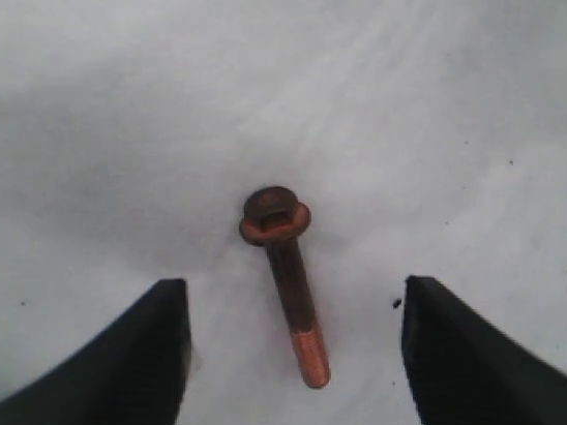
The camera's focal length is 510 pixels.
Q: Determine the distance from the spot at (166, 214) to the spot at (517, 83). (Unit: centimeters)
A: 11.6 cm.
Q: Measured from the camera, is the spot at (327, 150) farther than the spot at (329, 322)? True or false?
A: False.
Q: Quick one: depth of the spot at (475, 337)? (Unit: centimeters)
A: 8.9 cm.
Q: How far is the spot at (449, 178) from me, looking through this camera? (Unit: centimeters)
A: 16.6 cm.
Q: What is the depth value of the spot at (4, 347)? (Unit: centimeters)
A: 14.7 cm.
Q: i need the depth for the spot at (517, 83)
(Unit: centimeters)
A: 16.0 cm.
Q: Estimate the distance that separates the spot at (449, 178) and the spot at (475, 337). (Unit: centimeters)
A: 8.7 cm.
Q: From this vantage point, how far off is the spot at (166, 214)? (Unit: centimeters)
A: 14.4 cm.
